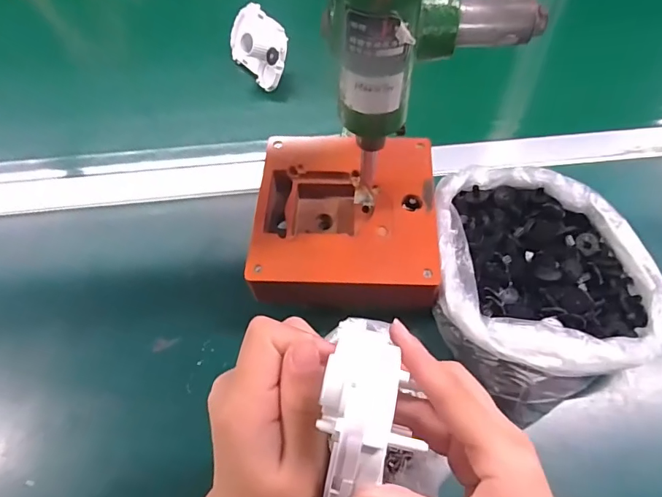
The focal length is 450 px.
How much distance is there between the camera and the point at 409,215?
36.9 cm

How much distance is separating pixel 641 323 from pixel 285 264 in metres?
0.29

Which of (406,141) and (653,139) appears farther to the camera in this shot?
(653,139)

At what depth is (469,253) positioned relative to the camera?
363mm

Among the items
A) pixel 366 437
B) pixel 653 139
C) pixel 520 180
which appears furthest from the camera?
pixel 653 139

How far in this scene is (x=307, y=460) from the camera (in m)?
0.19

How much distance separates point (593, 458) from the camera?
33.6 centimetres

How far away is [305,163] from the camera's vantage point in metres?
0.40

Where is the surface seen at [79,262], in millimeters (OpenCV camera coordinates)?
(-251, 13, 456)

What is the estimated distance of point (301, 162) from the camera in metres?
0.40

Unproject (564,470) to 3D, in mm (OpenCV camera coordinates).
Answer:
(182, 172, 342)

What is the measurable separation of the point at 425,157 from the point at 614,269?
0.601ft

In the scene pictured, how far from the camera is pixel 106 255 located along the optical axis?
464 mm

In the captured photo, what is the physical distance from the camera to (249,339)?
0.622 feet

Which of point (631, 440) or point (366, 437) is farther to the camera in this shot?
point (631, 440)

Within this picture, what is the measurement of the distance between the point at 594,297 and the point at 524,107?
78.1 cm

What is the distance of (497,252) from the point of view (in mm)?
376

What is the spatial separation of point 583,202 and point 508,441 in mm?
257

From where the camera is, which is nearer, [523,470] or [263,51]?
[523,470]

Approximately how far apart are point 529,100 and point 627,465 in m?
0.87

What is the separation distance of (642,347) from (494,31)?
0.25 meters

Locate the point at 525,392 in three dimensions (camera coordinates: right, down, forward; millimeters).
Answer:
(141, 104, 319)

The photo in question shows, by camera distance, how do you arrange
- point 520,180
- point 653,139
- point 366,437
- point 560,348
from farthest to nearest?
point 653,139 → point 520,180 → point 560,348 → point 366,437
